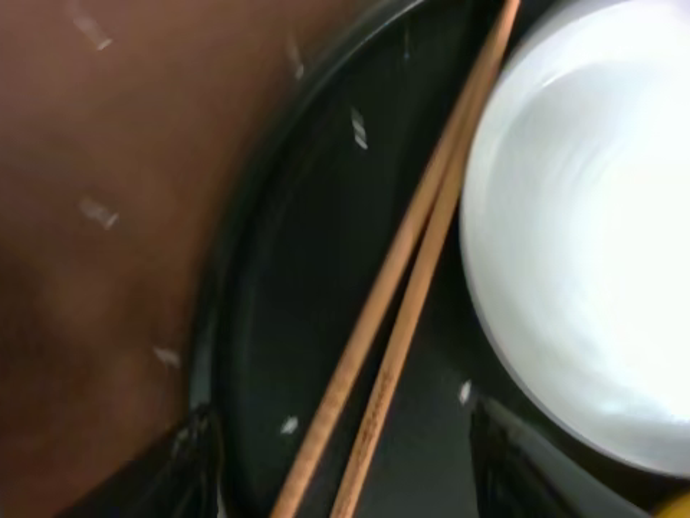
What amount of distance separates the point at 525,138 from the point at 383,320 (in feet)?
0.327

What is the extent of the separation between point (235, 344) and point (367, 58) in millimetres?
134

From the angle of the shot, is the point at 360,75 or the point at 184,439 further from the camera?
the point at 360,75

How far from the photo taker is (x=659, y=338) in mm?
199

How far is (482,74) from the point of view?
19.6cm

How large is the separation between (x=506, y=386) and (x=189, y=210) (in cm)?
15.4

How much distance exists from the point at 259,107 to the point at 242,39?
0.106ft

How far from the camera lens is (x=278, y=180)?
0.198 meters

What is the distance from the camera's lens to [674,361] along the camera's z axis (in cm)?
19.7

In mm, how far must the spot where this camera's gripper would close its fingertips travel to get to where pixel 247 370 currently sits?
105

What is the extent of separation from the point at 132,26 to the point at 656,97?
234 millimetres

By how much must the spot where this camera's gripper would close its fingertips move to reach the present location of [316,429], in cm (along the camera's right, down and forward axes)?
(-1.2, 3.5, 9.4)

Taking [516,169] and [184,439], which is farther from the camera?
[516,169]

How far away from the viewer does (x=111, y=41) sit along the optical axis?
0.669 ft

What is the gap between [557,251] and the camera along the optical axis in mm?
199

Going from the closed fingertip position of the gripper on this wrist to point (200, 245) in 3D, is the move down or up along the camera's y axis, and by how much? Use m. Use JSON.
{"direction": "up", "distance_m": 0.040}

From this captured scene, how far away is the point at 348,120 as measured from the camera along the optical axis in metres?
0.202

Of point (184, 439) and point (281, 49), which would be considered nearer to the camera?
point (184, 439)

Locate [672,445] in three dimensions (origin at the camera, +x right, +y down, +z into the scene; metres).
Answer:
(0.133, 0.076, 0.186)

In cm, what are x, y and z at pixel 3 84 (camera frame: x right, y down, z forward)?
(-14.7, -7.5, 20.0)

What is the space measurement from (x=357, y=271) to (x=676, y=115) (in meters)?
0.159

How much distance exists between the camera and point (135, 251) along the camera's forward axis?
0.197 metres

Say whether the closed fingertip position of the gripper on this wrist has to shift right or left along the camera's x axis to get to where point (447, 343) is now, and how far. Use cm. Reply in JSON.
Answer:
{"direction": "right", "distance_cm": 4.3}

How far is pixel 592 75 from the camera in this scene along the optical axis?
0.205 meters

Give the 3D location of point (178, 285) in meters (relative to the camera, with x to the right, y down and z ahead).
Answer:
(-0.070, 0.011, 0.196)
